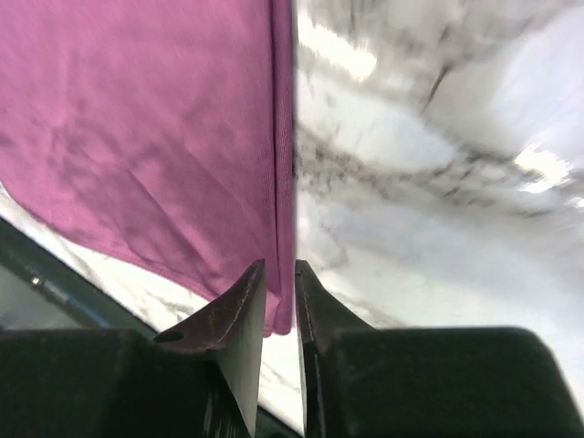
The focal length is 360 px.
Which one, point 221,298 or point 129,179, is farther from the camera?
point 129,179

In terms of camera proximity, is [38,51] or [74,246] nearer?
[38,51]

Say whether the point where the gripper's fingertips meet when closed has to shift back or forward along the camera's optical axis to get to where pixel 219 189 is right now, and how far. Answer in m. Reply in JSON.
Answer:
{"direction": "forward", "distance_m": 0.030}

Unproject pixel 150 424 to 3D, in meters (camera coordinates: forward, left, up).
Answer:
(0.045, 0.018, -0.026)

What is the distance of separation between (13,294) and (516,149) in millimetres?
664

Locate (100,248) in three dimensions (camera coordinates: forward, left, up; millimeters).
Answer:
(281, 153, -22)

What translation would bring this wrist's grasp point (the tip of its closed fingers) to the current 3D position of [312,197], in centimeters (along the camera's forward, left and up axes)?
(0.8, -1.4, 3.0)

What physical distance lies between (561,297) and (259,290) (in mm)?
111

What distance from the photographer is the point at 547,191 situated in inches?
4.37

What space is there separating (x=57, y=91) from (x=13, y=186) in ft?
0.437

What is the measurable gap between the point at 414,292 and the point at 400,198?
4.9 cm

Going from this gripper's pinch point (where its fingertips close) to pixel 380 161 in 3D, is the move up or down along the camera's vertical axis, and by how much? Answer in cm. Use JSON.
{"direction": "up", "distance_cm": 4.2}

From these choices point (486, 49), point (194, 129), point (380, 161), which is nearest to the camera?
point (486, 49)

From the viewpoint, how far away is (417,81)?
0.363ft

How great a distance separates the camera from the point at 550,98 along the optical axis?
97mm

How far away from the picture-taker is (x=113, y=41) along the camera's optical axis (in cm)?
15.7

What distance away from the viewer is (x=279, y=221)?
172 millimetres

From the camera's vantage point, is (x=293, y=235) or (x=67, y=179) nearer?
(x=293, y=235)

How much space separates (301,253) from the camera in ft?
0.596

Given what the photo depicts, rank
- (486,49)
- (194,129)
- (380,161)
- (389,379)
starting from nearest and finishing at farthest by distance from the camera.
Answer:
(389,379)
(486,49)
(380,161)
(194,129)

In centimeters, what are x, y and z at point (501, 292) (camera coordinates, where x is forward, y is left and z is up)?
(14.0, -8.1, -2.8)

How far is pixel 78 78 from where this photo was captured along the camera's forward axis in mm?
182

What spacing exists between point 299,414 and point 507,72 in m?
0.293

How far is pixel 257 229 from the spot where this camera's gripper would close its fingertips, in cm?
3.8

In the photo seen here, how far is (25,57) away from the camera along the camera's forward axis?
193 mm

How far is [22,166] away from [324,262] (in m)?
0.241

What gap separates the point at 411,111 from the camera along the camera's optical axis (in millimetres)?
117
